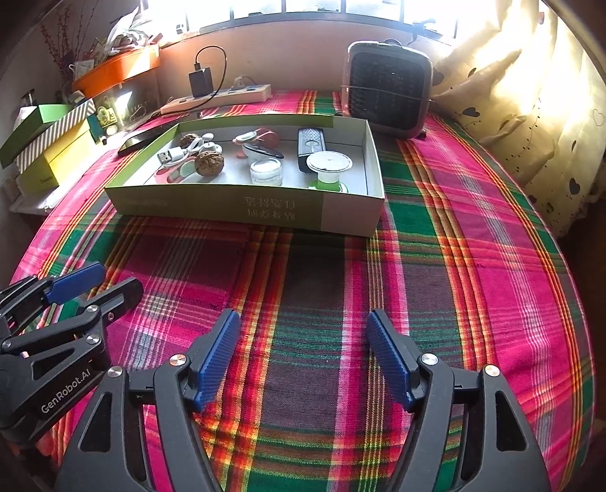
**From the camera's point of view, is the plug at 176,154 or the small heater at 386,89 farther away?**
small heater

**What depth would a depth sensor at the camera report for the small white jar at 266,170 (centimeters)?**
17.9

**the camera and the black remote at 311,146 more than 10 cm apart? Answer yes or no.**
yes

